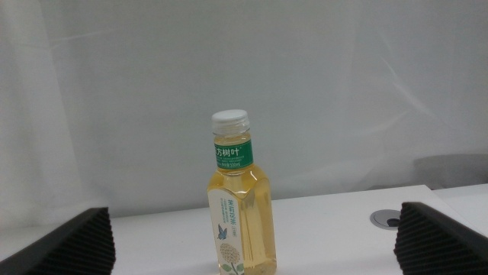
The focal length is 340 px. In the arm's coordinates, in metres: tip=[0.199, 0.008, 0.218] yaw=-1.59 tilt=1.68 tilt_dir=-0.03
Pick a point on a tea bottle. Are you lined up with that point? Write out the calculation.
Tea bottle: pixel (238, 221)
Where the gripper would land if lowered straight down: below the picture
Offset right in the picture ≈ -0.022 m
Offset up in the picture ≈ 0.223 m
Picture right, in the arm's axes = (cos(yaw), sin(yaw)) = (cos(-1.59), sin(-1.59)) = (-0.019, -1.000)
Picture up, in the arm's axes = (-sin(yaw), cos(yaw)) = (1.000, -0.019)
Move = offset right × picture right + offset up × picture up = -0.022 × (-0.019, -1.000) + 0.223 × (1.000, -0.019) = (0.223, 0.018) m
Goal = tip + move = (0.199, 0.008) + (0.223, 0.018) = (0.422, 0.026) m
Length of the move = √(0.223² + 0.018²) = 0.224 m
Lined up (within 0.02 m)? 0.224 ≥ 0.02, so no
